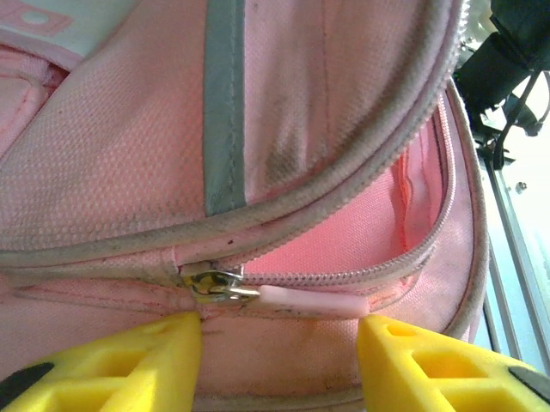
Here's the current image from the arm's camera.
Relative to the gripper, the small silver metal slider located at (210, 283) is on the left.
